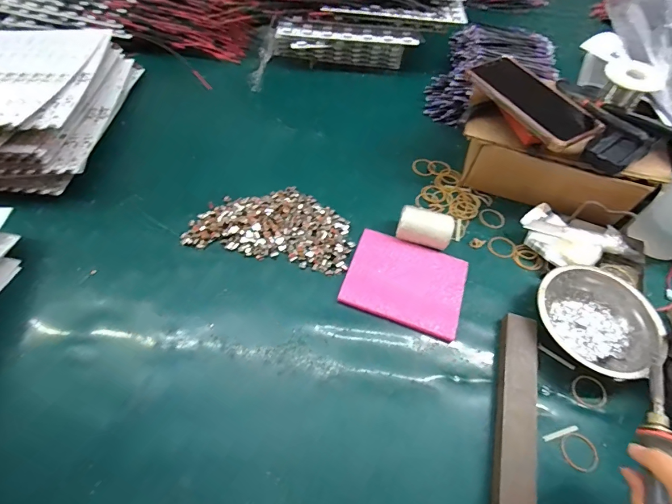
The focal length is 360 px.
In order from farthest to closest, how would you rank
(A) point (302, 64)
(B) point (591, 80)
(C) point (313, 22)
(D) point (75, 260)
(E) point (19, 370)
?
(A) point (302, 64) → (C) point (313, 22) → (B) point (591, 80) → (D) point (75, 260) → (E) point (19, 370)

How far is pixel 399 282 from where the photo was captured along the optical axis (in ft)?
1.416

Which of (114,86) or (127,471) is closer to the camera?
(127,471)

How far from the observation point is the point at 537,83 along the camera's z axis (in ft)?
1.528

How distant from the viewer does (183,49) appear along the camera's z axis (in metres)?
0.672

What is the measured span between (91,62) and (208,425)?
0.548 m

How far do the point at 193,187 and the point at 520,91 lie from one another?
0.448 meters

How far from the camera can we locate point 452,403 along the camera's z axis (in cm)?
37.0

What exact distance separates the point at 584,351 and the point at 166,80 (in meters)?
0.731

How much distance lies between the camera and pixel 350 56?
694 mm

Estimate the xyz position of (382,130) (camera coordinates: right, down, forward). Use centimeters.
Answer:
(7.9, -20.6, 61.5)

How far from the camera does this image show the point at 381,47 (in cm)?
67.4

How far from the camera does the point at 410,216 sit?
45.2cm

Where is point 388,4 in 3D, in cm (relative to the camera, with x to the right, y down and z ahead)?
(8.9, -42.1, 61.8)

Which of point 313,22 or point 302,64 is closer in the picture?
point 313,22

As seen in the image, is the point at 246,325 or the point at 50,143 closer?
the point at 246,325

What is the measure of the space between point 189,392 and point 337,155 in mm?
389

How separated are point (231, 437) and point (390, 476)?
0.496 ft

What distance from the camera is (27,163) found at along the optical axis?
0.451 meters

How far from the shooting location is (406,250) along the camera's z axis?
459mm

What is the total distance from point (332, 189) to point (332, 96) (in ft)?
0.725

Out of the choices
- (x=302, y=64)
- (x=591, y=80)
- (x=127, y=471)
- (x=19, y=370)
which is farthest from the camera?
(x=302, y=64)

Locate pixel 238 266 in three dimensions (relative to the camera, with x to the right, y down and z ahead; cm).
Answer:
(-11.9, 1.8, 44.5)
